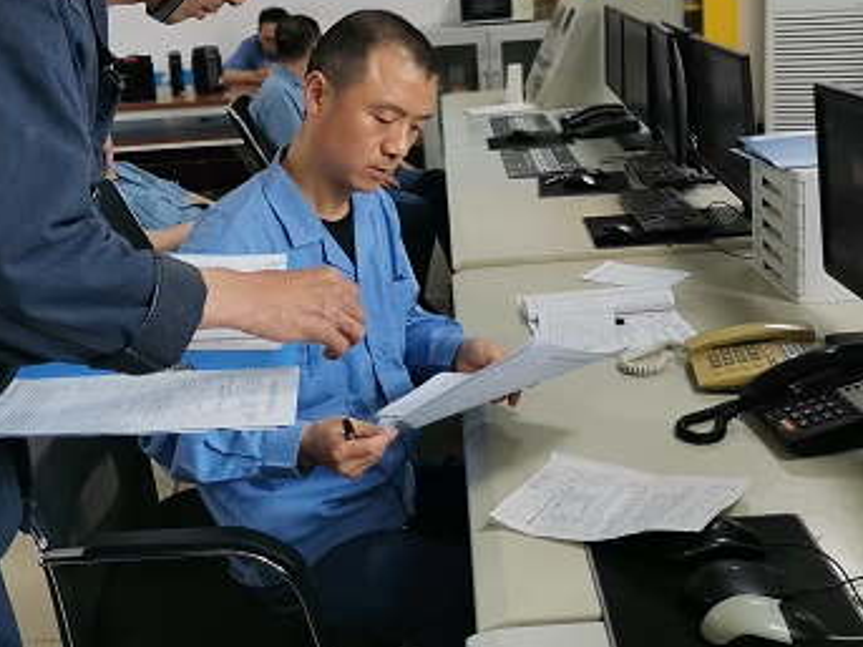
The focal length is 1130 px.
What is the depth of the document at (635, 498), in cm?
139.1
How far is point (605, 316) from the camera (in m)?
2.055
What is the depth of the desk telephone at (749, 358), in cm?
178.5
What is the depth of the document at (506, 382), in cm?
154.4
